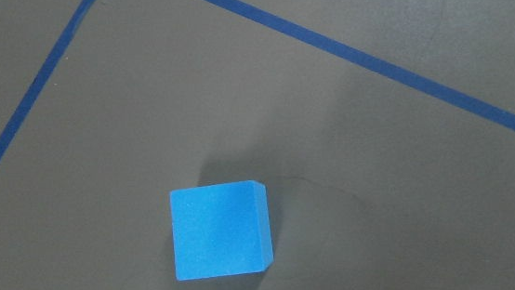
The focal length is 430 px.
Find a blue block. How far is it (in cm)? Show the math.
Position in the image: (221, 226)
Opposite edges: (215, 185), (225, 274)
Apparent size = √((225 - 215)² + (274 - 185)²) = 90 px
True size ≈ 4.7 cm
Depth = focal length × true size / apparent size = 430 × 4.7 / 90 = 22.5 cm
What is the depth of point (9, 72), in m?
0.310
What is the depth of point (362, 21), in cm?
30.2
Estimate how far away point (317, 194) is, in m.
0.282
